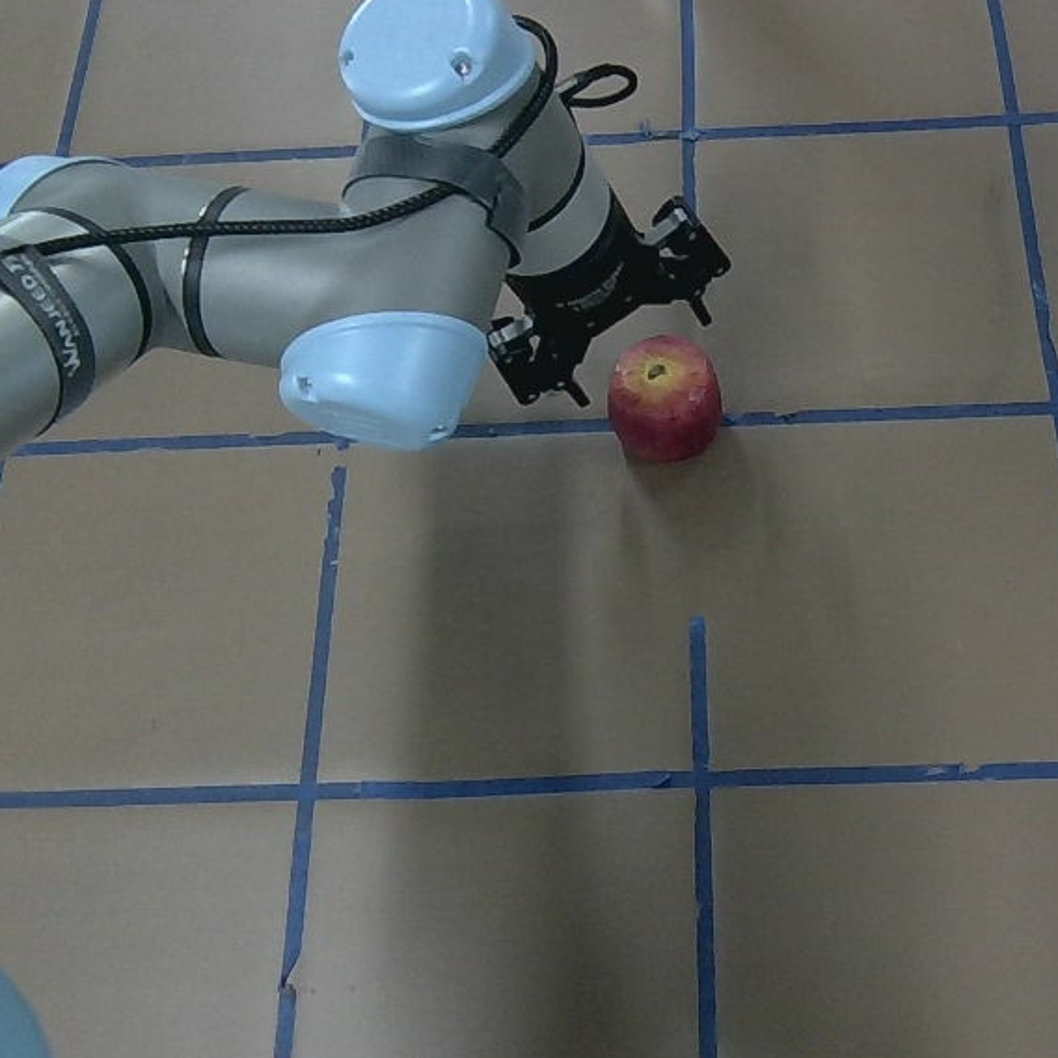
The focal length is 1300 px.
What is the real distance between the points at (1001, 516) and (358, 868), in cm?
45.5
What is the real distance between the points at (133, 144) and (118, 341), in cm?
56.6
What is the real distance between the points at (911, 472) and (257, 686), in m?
0.445
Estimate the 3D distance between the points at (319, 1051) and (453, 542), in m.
0.310
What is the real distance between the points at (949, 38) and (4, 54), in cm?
75.3
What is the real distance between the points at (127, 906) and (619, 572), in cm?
35.3
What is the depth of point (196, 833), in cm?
78.8
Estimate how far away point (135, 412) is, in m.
0.910
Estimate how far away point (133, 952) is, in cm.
76.3
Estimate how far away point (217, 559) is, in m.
0.862
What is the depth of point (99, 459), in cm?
89.9
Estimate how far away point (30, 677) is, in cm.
83.4
